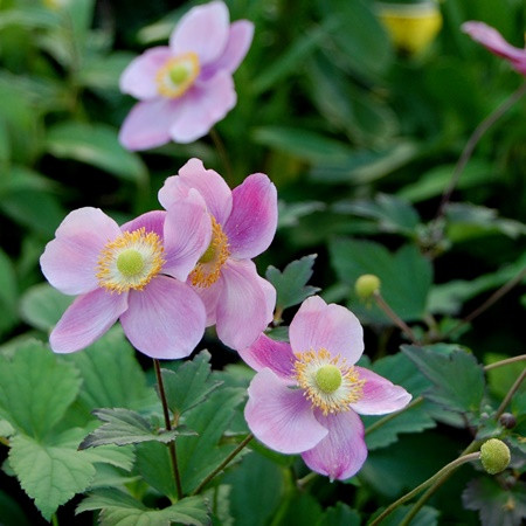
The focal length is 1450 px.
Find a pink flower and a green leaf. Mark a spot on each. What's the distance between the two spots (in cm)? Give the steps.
Pink flower: pixel (232, 250), depth ≈ 47.9 cm
Green leaf: pixel (125, 429), depth ≈ 46.2 cm
Difference across the image ≈ 6.6 cm
Depth difference = 47.9 − 46.2 = 1.7 cm
Straight-line distance = √(difference across the image² + depth difference²) = √(6.6² + 1.7²) = 6.8 cm
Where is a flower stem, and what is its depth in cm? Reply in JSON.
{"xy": [168, 428], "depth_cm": 47.0}
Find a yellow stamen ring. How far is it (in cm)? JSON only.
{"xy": [327, 380], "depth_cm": 46.3}
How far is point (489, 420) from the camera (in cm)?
48.6
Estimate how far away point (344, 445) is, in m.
0.464
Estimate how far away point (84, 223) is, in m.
0.483
